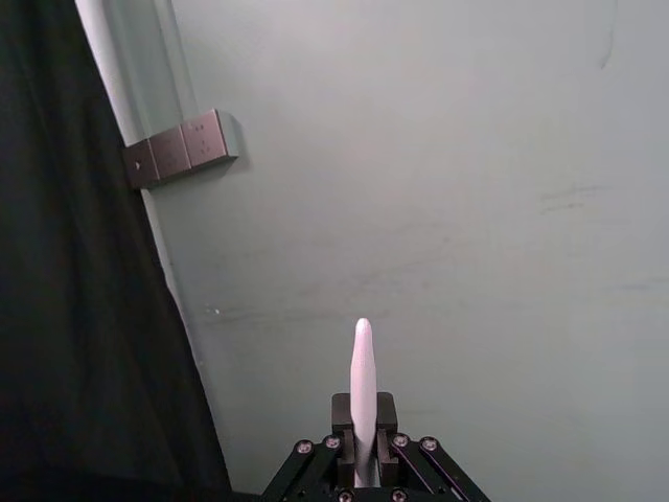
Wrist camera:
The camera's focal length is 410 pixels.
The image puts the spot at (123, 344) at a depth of 34 in.
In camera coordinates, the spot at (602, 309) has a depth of 24 in.
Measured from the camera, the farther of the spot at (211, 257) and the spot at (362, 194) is the spot at (211, 257).
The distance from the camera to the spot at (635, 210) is 22 in.
